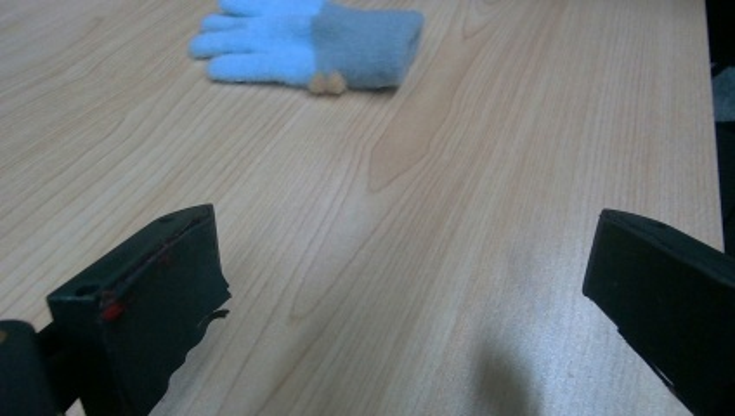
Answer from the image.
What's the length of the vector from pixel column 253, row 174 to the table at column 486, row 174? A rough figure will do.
10 centimeters
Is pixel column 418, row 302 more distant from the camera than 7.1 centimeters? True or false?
true
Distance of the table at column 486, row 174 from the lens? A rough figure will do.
16 centimeters
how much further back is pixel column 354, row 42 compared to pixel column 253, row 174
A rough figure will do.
3 centimeters
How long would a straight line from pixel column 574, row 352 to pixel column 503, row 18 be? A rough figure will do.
21 centimeters
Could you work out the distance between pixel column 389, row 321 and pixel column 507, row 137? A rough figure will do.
10 centimeters
